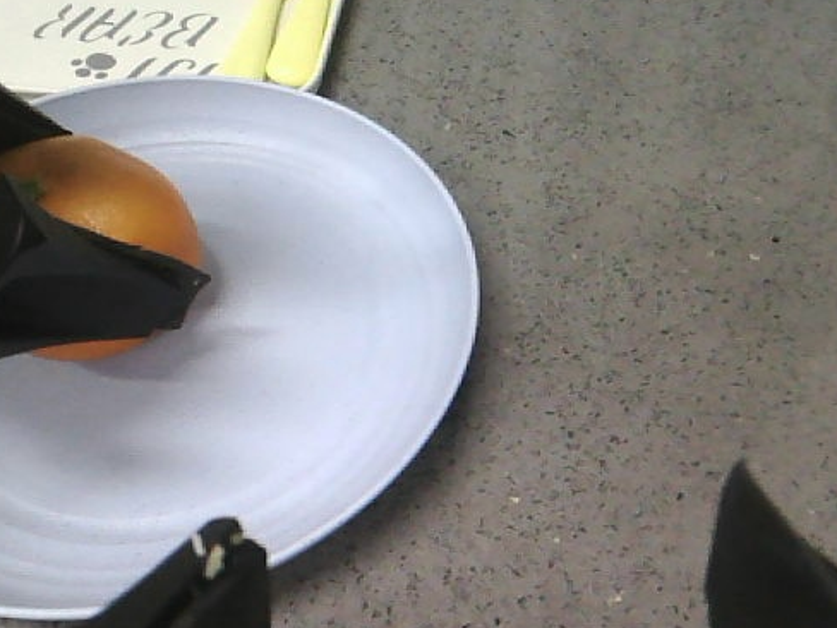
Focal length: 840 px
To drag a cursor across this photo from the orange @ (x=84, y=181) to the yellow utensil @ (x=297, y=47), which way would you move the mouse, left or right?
right

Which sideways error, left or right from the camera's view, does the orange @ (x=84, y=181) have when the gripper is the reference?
left

